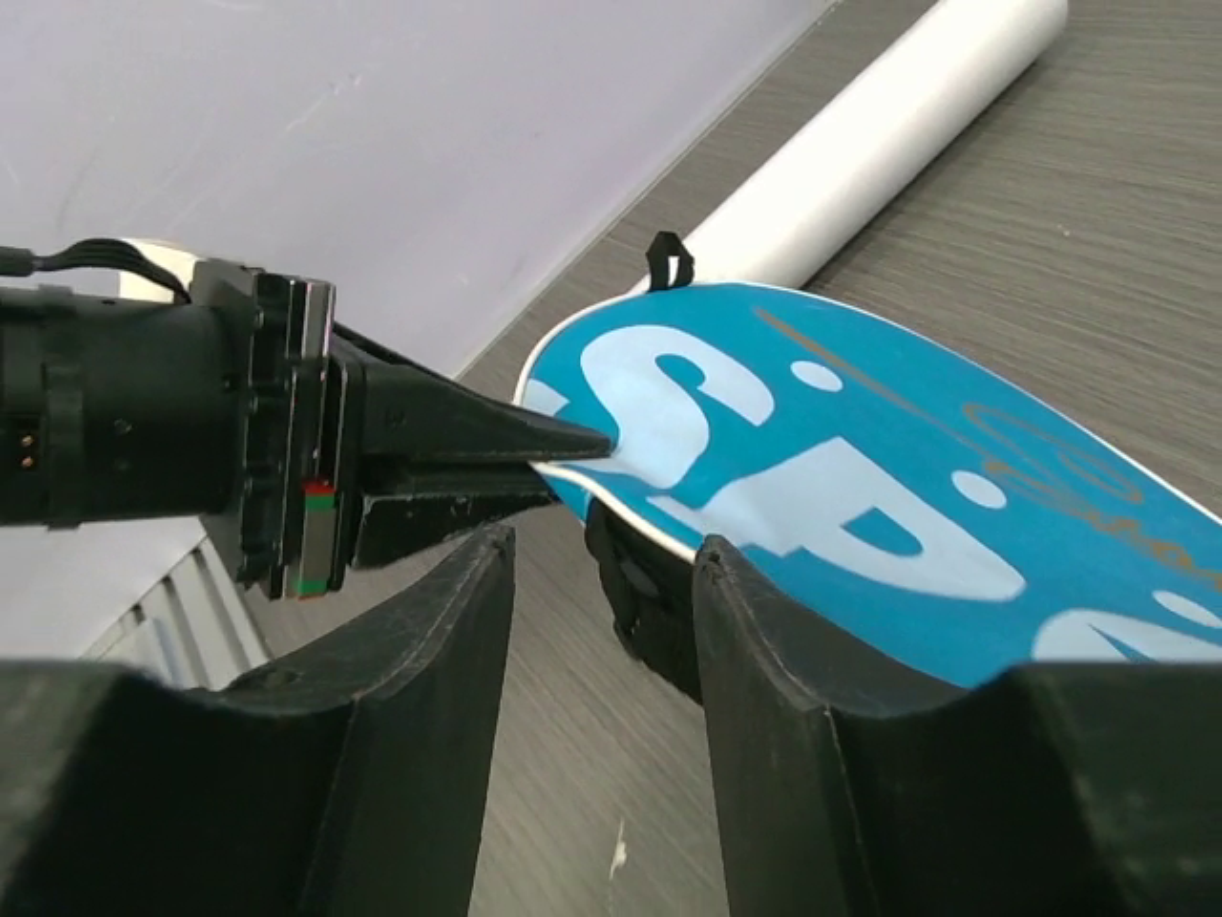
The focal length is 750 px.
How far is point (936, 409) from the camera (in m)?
0.270
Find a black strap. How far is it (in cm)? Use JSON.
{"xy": [669, 247], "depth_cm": 32.5}
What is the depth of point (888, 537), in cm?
20.3
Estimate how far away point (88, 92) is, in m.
0.403
